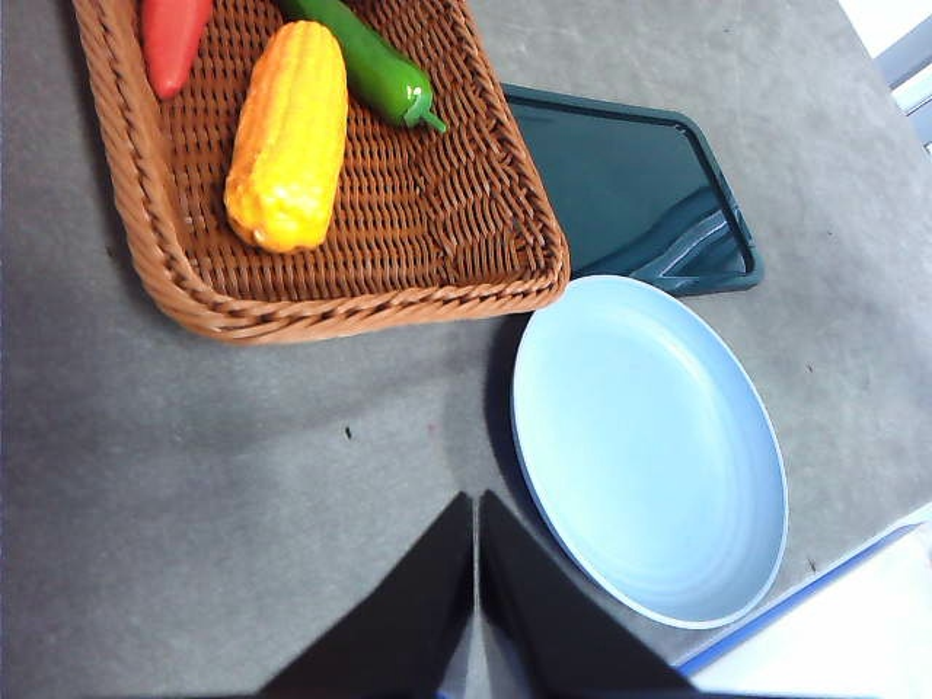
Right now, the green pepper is 28.7 cm from the gripper tips.
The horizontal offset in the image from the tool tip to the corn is 7.8 cm to the left.
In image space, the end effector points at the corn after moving up.
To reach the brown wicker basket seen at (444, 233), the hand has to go left.
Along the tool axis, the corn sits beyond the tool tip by 17.2 cm.
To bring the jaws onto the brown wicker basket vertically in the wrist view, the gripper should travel 0.5 cm up.
